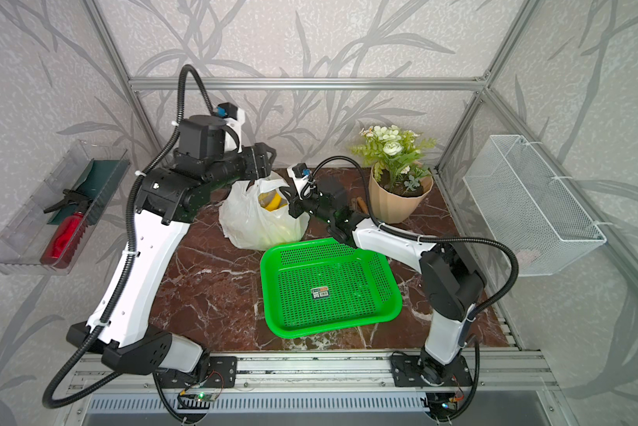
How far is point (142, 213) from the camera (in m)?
0.401
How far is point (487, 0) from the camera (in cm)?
79.7
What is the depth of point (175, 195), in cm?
39.4
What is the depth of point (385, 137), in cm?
86.9
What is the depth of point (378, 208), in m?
0.992
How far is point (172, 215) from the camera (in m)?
0.389
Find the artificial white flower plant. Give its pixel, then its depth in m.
(393, 152), 0.857 m
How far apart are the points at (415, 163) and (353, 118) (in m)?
0.286
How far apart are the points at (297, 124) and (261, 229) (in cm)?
46.1
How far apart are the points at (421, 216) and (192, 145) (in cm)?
92.4
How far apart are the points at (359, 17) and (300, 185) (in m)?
0.520
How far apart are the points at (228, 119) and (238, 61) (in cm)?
49.7
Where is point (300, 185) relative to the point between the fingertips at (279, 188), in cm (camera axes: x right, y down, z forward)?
5.9, -0.7, -9.5
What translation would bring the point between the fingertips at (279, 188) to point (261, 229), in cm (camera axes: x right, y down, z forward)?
-5.6, 12.6, 2.9
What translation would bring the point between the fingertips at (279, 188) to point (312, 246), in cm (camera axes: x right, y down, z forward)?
10.0, 18.1, 4.7
